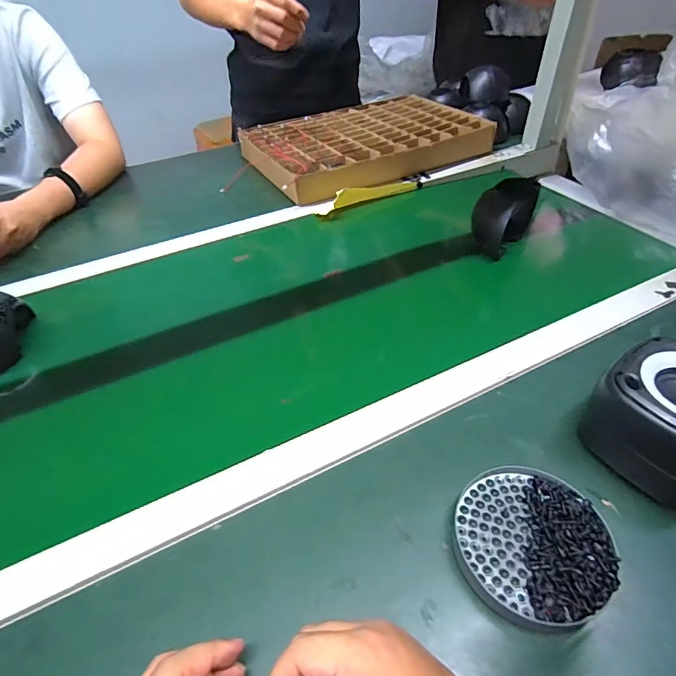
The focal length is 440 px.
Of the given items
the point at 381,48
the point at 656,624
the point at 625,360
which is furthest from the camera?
the point at 381,48

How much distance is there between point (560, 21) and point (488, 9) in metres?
0.388

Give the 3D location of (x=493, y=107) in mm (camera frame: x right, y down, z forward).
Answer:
(329, -491, 935)

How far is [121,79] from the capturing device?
2.042 metres

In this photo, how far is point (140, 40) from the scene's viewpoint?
6.360 ft

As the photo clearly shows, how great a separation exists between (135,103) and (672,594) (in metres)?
2.600

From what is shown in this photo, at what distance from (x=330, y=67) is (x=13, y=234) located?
0.748 meters

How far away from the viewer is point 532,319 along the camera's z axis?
1.042 metres

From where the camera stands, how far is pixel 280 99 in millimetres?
1023

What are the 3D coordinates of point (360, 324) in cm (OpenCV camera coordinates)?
(5.8, -3.8, 117.9)

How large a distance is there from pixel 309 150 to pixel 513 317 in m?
0.616

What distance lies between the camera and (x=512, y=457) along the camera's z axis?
16.18 inches

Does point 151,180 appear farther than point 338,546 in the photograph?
Yes

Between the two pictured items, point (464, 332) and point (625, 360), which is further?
point (464, 332)

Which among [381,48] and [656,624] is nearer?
[656,624]

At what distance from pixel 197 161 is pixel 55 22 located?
4.930ft

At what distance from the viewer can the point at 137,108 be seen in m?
2.174

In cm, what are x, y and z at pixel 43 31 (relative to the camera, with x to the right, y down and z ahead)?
(-56.4, -58.7, 81.1)

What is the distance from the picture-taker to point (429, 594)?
1.081 ft

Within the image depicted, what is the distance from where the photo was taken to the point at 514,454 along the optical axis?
41.3 cm

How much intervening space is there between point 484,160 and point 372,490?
73.7 centimetres

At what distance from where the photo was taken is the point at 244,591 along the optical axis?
33.3 cm

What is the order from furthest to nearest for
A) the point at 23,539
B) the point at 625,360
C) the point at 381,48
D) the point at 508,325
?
the point at 381,48 → the point at 508,325 → the point at 23,539 → the point at 625,360
